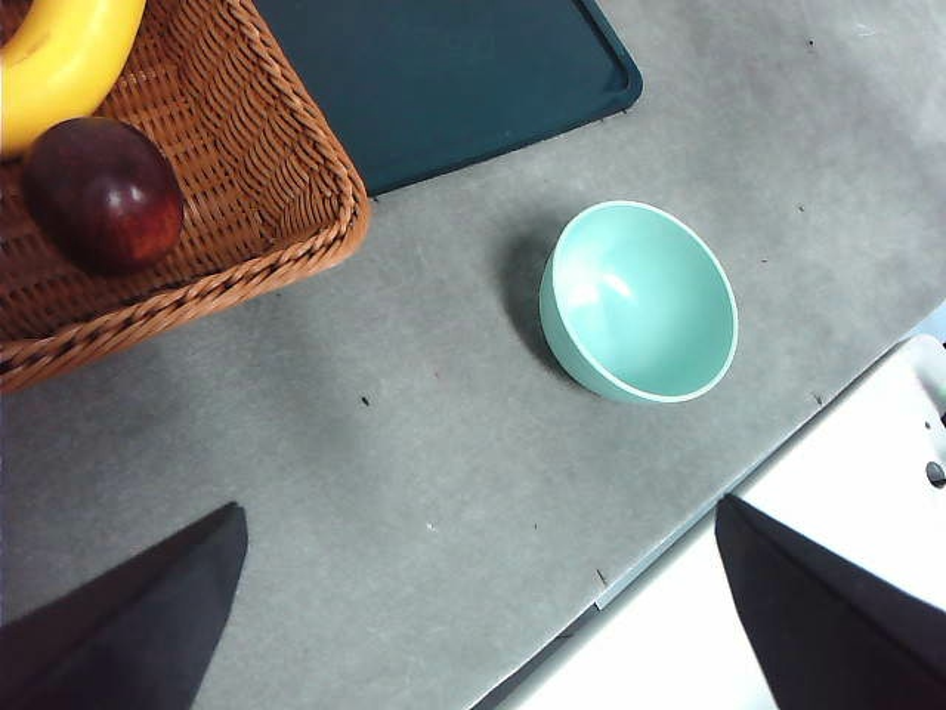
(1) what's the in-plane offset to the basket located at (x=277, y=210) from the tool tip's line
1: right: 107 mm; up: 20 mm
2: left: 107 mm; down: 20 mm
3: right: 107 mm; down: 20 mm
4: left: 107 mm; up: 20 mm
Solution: 4: left: 107 mm; up: 20 mm
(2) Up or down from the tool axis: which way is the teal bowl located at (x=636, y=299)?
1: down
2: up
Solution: 1: down
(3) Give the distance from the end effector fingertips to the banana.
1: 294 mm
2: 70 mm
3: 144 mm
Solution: 1: 294 mm
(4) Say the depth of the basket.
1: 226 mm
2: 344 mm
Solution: 2: 344 mm
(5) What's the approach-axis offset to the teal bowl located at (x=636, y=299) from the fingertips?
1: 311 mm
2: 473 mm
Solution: 1: 311 mm
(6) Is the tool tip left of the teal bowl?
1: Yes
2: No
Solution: 1: Yes
